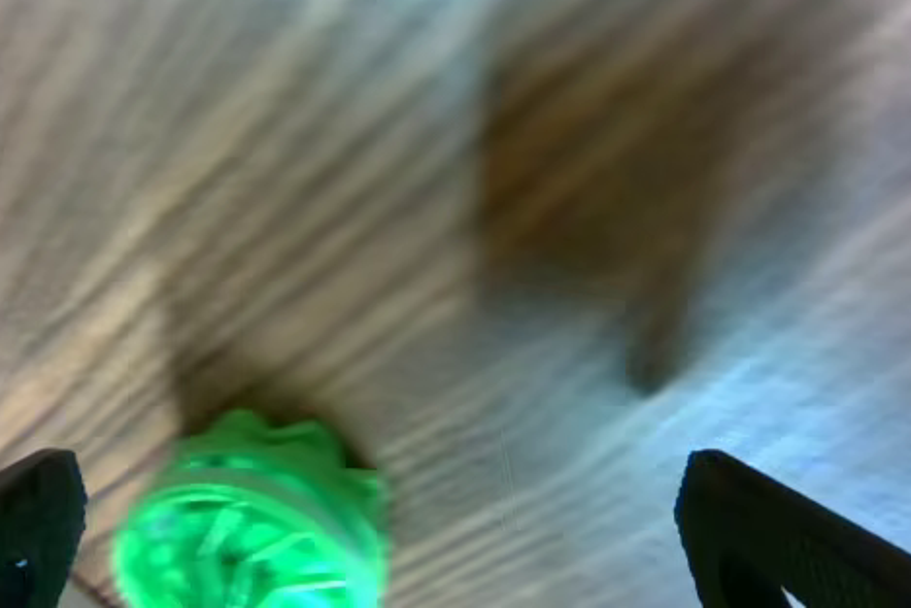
Operator: Is the fingertip distance to the green cap shorter than 0.057 m?
1: Yes
2: No
Robot: 1
